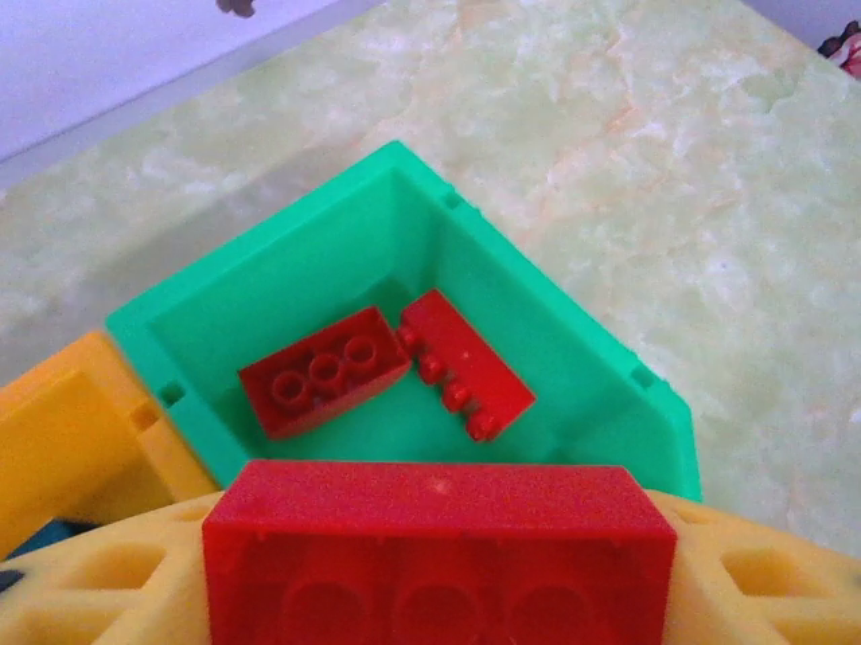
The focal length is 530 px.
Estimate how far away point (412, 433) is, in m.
0.231
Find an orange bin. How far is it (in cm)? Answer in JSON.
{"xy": [81, 430], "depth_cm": 17.4}
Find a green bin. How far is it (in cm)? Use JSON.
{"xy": [565, 329], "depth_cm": 17.6}
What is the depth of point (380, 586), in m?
0.065
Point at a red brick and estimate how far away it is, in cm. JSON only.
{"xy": [439, 538], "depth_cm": 6.4}
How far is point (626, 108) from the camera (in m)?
0.324
